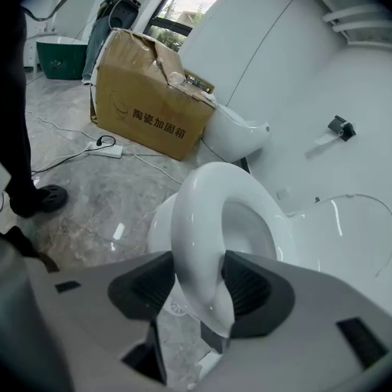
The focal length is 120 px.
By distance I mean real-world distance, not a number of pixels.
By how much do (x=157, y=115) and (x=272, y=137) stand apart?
1.32 m

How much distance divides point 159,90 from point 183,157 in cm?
48.2

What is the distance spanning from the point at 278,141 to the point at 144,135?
1.35m

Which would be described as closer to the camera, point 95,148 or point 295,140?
point 95,148

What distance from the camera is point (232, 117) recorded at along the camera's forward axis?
37.66 inches

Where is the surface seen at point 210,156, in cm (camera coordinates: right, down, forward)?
(16.2, -42.7, 120.4)

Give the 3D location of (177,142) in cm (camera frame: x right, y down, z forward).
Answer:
(-12.6, -37.8, 75.8)

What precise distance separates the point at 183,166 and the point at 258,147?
0.86 m

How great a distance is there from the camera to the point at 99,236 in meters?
0.42

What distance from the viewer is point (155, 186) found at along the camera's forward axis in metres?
0.69

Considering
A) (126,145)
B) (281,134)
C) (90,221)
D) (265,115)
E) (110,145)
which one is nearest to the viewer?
(90,221)

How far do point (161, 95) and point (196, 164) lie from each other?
598 millimetres

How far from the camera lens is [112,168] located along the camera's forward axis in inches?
23.06

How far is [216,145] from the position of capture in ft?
3.97

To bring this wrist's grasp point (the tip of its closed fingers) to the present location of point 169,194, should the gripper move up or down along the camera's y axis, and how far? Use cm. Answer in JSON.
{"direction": "up", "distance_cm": 5.8}

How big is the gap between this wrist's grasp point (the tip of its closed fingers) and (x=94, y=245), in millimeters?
550

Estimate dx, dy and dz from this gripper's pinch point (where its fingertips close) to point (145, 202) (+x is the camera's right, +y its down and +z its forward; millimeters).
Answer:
(-275, -19, 500)

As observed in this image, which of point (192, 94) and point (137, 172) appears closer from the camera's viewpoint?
point (192, 94)

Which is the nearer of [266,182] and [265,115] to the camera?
[266,182]

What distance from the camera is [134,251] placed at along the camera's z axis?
18.32 inches

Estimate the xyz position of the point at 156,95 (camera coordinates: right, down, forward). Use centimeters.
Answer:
(-22.5, -56.6, 51.2)

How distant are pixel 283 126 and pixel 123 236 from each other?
70.76 inches

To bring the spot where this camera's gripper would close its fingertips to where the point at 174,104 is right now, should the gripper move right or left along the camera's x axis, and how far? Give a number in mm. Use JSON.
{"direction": "left", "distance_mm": 120}

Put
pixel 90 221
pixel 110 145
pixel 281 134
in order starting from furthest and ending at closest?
pixel 281 134 > pixel 110 145 > pixel 90 221

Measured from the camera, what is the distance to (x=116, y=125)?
2.110 feet

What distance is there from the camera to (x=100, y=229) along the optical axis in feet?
1.42

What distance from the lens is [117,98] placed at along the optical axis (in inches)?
19.49
